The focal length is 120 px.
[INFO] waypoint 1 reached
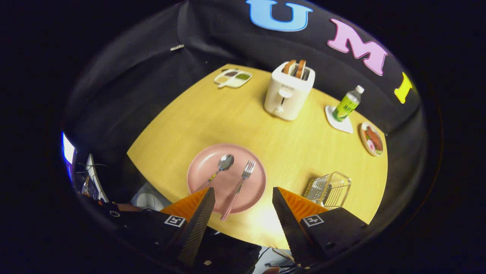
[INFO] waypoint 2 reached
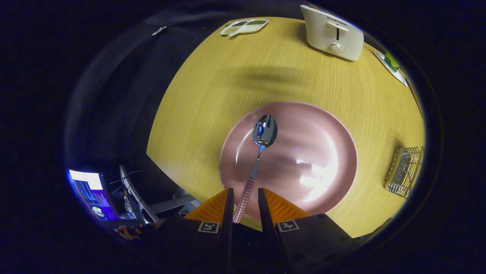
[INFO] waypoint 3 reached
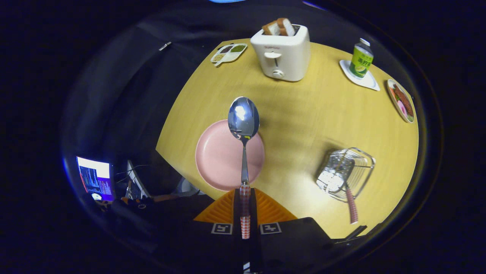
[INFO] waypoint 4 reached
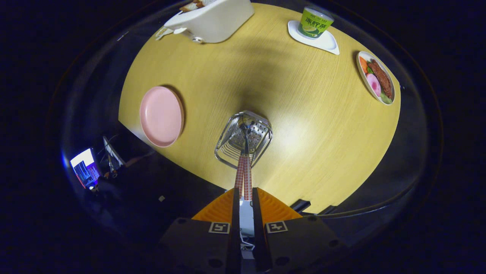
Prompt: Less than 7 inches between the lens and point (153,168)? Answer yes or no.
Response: No

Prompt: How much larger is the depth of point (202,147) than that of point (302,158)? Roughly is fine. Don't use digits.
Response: Two inches

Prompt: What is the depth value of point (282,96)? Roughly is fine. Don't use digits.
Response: Ten inches

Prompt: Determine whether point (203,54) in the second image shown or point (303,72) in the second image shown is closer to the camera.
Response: Point (303,72) in the second image shown

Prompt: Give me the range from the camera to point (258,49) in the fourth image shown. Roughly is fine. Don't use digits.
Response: Eight inches

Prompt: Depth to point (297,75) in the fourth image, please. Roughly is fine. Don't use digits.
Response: Nine inches

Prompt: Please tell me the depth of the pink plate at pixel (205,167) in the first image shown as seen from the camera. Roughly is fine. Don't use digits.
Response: Thirteen inches

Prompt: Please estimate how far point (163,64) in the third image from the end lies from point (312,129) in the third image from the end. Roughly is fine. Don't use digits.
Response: Thirty-four inches

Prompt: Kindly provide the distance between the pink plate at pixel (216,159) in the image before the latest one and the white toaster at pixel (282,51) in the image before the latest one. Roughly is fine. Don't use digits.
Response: Fourteen inches

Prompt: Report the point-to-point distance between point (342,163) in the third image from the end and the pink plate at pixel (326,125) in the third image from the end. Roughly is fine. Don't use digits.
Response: Three inches

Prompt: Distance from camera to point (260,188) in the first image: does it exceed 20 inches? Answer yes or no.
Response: No

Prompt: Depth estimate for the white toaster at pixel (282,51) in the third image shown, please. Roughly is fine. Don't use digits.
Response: Eight inches

